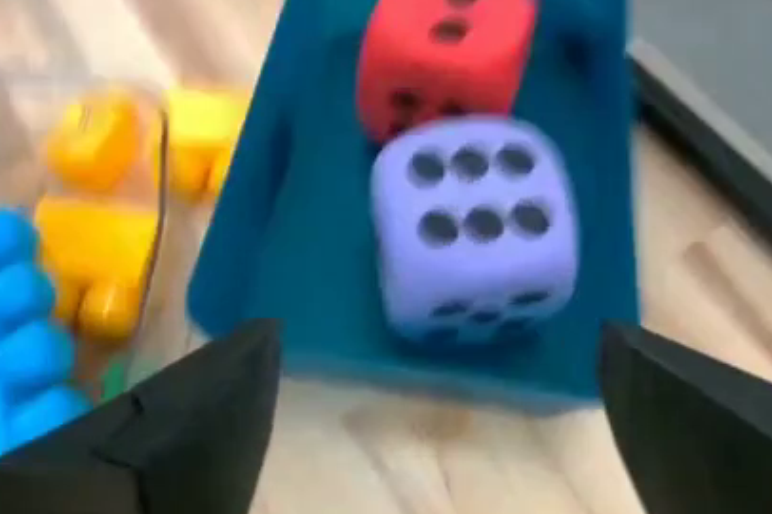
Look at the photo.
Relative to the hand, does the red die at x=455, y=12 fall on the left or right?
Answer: right
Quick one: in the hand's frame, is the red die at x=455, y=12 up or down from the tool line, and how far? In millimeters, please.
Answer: up: 54
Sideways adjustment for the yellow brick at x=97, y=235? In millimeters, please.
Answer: left: 151
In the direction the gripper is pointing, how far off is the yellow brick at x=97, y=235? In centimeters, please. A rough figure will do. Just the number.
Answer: 19
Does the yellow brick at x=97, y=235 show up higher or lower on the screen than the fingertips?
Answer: higher
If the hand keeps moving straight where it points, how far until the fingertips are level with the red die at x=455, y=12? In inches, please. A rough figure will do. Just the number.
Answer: 9
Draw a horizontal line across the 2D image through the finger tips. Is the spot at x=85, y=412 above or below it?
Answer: below
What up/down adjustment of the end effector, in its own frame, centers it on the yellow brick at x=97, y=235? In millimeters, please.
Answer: down: 49
